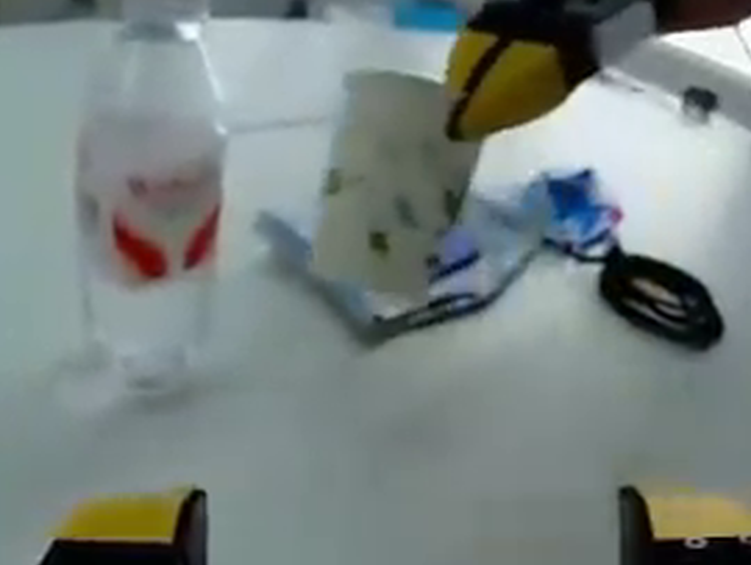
Operator: If I put my fingers on the right side of the bottle at pixel 151,129, from the camera's view, are they between the bottle at pixel 151,129 and the paper cup?
Robot: yes
Operator: If a person has spotted the bottle at pixel 151,129, is looking leftward in the picture the right advice for finding the paper cup?
Robot: no
